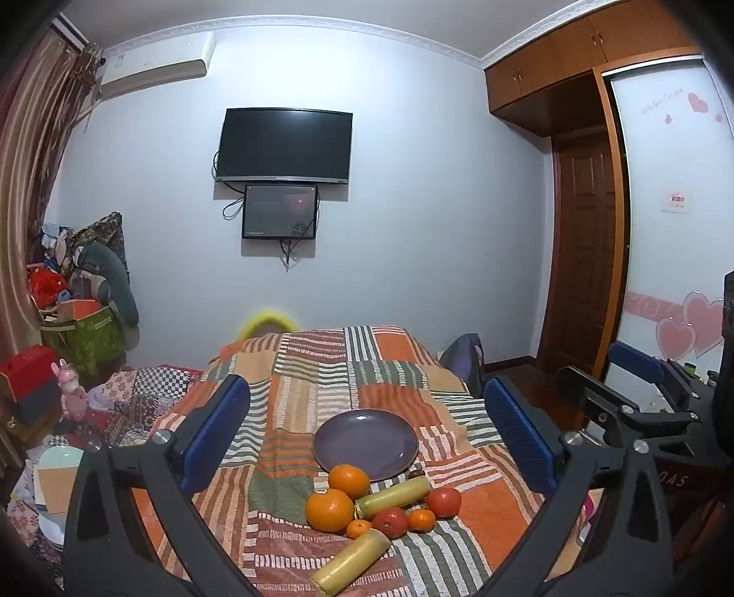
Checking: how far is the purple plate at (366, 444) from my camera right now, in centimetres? It's about 47.8 cm away.
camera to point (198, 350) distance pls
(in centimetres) Maybe 143.4 cm.
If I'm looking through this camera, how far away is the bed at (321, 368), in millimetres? Estimated at 756 mm.
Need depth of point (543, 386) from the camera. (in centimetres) I'd estimate 183.3 cm.
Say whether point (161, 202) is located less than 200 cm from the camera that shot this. Yes
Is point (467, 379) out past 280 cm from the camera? No
